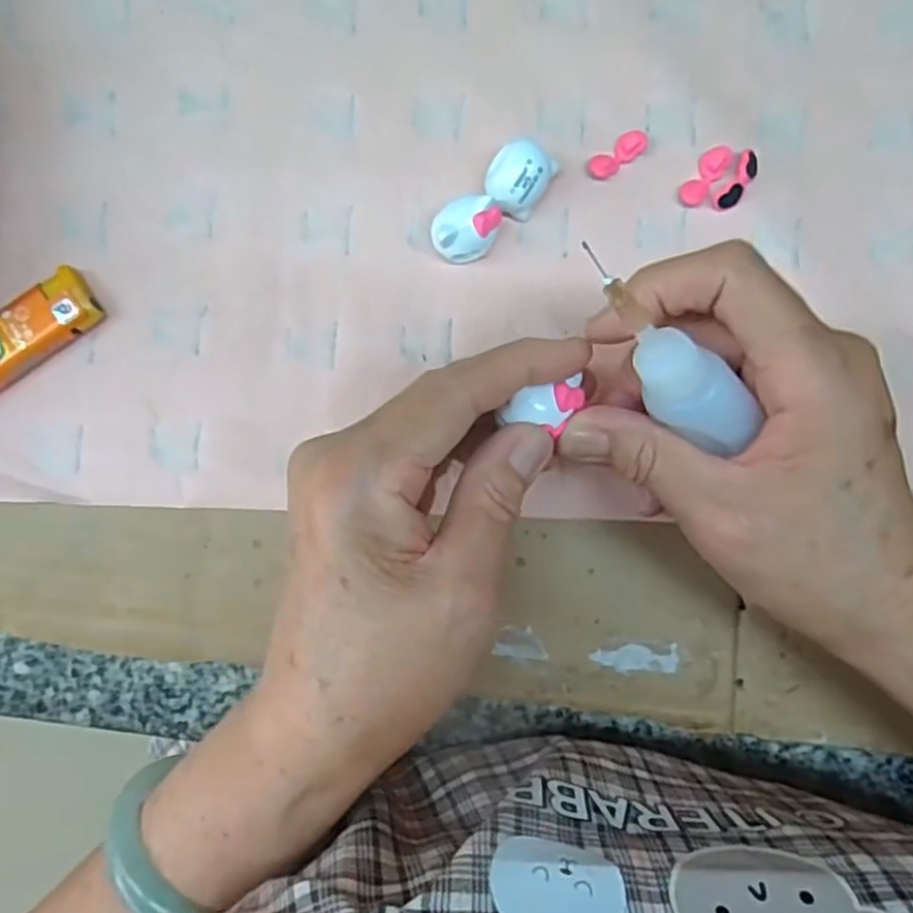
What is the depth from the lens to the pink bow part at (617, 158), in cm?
27.2
